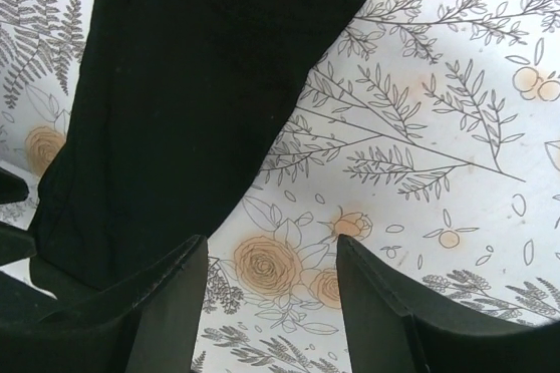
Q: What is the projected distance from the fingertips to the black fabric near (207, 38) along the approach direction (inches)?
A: 3.5 inches
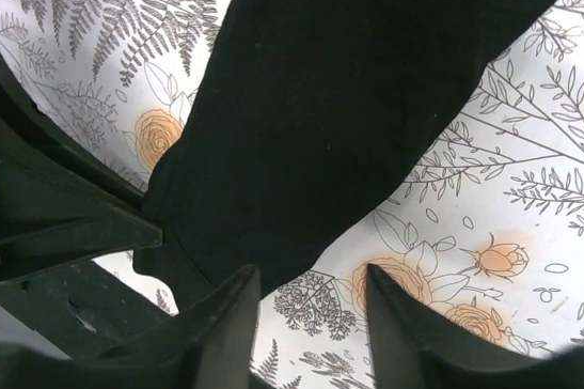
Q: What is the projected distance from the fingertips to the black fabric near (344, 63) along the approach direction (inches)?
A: 2.9 inches
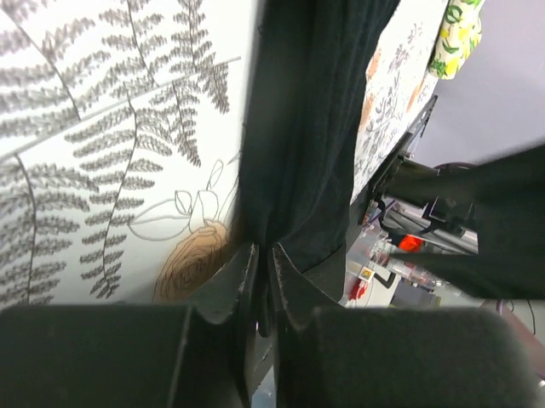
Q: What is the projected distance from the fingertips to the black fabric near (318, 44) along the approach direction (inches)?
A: 1.4 inches
